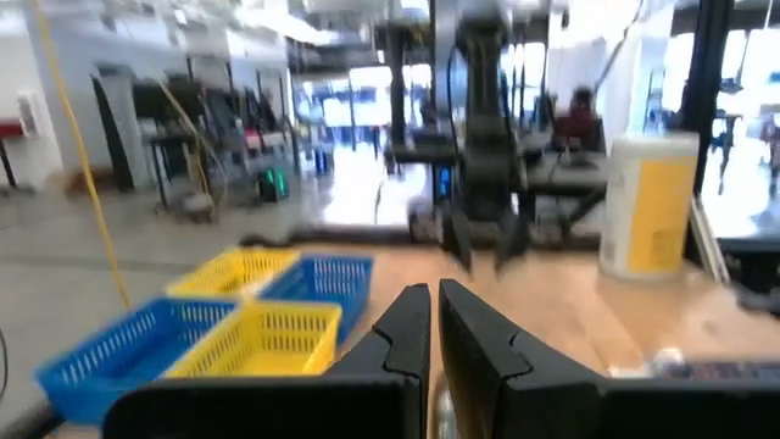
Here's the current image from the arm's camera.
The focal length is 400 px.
Input: Give the end-effector-frame move to the yellow bin at 272,340, all three parts. Answer in a sentence.
Output: Move 146 mm to the left, 218 mm down and 272 mm forward.
